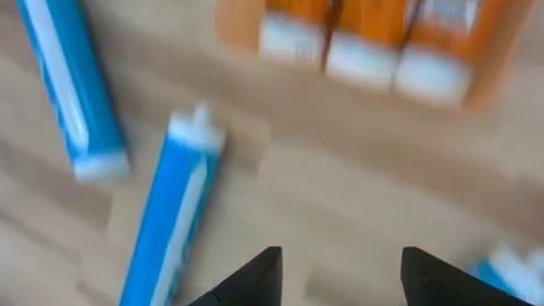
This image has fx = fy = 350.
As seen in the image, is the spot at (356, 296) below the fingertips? Yes
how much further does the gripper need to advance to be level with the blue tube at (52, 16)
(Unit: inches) Approx. 9.8 in
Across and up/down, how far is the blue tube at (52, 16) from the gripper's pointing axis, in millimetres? Left by 237 mm and up by 97 mm
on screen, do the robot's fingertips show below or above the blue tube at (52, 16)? Below
